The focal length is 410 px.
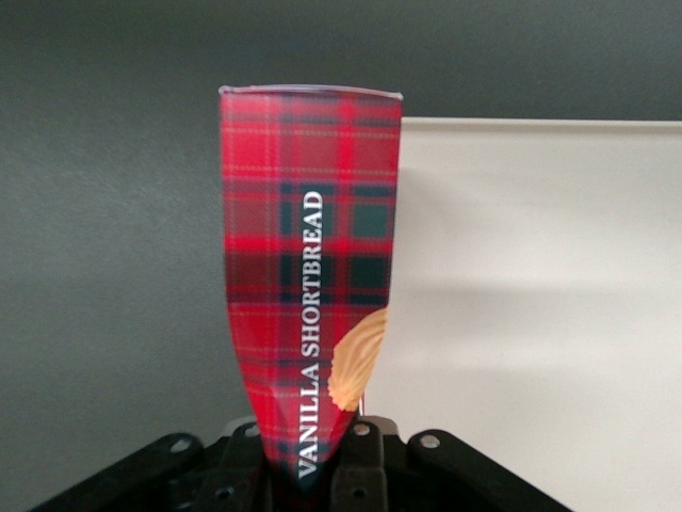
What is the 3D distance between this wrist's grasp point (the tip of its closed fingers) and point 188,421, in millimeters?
120

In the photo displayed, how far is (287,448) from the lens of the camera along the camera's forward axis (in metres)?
0.10

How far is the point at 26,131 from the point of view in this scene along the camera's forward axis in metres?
0.23

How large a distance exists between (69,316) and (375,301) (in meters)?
0.21

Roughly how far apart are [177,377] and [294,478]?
0.16 metres

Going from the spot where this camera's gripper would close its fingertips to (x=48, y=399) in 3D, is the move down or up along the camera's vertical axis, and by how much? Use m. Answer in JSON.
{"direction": "down", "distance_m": 0.026}

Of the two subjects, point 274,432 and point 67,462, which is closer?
point 274,432

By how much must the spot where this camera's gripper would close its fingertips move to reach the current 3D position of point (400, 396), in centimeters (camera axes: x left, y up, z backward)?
(-4.6, -2.9, -8.8)

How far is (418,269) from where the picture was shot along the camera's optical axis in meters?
0.25

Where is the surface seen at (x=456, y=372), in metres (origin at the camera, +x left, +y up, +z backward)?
(-0.069, -0.068, -0.254)

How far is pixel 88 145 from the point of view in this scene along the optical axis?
0.23 m

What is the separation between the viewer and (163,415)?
24.1cm

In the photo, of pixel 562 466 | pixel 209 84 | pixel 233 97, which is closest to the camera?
pixel 233 97

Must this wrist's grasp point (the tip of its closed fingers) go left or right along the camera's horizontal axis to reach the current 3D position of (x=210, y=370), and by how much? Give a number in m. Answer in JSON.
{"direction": "left", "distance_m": 0.067}

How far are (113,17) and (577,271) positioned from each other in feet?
1.02

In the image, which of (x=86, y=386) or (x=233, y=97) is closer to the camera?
(x=233, y=97)

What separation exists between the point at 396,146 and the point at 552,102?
0.21 metres

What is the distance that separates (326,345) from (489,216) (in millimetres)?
183

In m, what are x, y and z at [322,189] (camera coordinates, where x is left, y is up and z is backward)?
(0.005, 0.017, -0.096)

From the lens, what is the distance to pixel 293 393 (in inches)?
4.06

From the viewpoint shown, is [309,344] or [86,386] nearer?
[309,344]

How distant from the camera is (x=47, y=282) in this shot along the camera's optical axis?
0.23 metres

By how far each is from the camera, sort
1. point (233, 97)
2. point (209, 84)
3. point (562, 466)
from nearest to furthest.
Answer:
1. point (233, 97)
2. point (209, 84)
3. point (562, 466)

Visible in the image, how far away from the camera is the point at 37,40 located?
228 mm

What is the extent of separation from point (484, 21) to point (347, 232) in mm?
222

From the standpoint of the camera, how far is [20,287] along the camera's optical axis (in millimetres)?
232

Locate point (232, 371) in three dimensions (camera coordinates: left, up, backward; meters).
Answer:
(0.066, -0.065, -0.244)
